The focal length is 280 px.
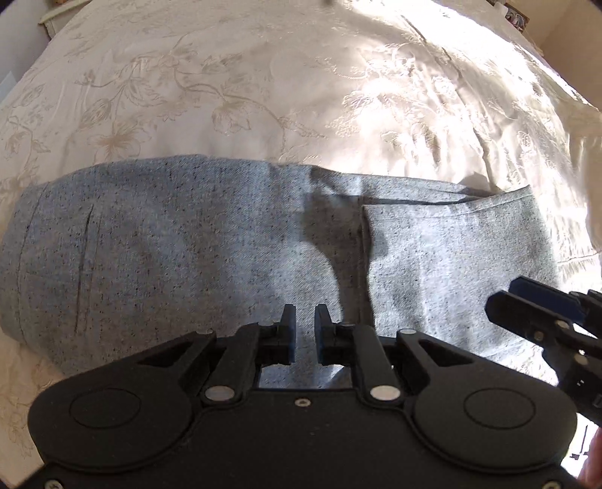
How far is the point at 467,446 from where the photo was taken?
0.122 ft

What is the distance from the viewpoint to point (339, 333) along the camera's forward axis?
106 millimetres

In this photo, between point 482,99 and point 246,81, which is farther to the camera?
point 482,99

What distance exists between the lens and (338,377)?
197mm

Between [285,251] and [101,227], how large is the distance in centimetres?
15.6

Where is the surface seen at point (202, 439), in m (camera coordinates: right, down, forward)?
(-0.021, 0.039, 0.044)

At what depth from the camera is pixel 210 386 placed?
6.1 cm

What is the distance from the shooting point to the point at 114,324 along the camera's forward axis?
0.165 metres

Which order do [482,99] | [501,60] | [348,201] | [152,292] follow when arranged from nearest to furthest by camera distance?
[152,292] → [348,201] → [482,99] → [501,60]

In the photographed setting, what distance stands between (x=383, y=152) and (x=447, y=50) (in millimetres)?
422

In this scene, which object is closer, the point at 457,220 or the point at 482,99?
the point at 457,220

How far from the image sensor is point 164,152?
0.813 feet

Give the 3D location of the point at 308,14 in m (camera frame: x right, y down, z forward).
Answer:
(0.007, -0.446, 0.403)

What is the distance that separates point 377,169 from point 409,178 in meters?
0.038

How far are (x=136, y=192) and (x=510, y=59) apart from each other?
995mm

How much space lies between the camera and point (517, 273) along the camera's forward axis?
25.9 cm

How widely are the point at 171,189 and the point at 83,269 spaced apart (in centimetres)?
9.9

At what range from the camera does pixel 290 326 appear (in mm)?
113

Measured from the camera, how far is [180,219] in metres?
0.205

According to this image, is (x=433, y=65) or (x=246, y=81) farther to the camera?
(x=433, y=65)

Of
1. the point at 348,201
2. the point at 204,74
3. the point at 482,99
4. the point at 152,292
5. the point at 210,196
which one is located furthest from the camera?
the point at 482,99

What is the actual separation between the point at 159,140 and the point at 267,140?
0.117 metres

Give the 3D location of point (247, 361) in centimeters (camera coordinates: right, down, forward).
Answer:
(-1.7, 3.4, 7.5)
